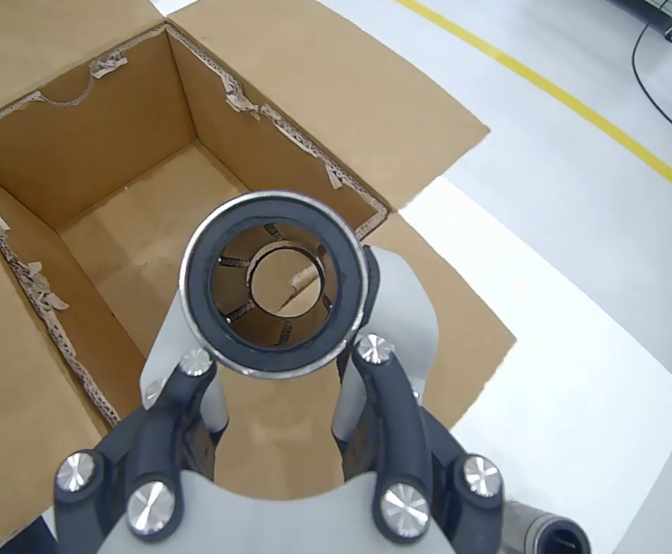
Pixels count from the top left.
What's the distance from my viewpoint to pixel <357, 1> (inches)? 68.1 in.
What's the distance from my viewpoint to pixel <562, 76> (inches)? 64.9 in.
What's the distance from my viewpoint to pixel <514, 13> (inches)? 71.6 in.
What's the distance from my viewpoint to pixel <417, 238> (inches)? 9.6 in.
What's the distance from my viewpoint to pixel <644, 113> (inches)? 63.6 in.
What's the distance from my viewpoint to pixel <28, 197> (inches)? 12.1 in.
